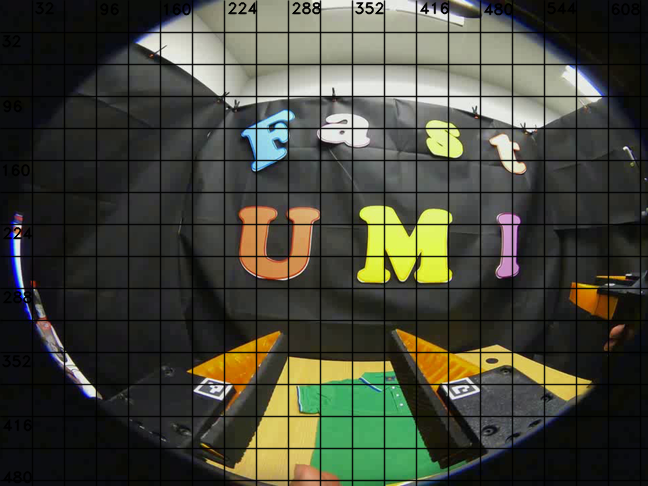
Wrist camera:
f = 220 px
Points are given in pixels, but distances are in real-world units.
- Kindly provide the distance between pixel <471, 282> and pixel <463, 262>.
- Estimated: 0.098 m.
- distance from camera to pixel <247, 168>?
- The depth is 0.892 m.
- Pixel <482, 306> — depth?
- The camera is 0.656 m from pixel <482, 306>.
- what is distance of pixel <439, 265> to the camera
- About 0.705 m from the camera.
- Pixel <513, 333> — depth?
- 0.611 m from the camera.
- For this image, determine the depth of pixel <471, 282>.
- Close to 0.676 m.
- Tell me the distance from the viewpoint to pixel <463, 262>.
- Around 0.697 m.
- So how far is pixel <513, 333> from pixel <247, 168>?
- 1.505 m
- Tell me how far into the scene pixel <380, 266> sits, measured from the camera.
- I'd estimate 0.734 m.
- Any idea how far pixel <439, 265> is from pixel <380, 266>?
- Just about 0.227 m.
